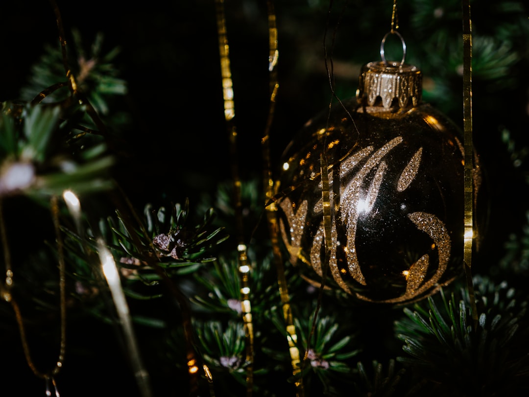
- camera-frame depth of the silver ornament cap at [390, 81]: 20 centimeters.
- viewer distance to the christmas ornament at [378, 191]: 19 centimeters.
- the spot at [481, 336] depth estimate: 18 centimeters.
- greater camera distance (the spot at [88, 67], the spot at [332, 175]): The spot at [88, 67].
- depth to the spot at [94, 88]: 26 centimeters.
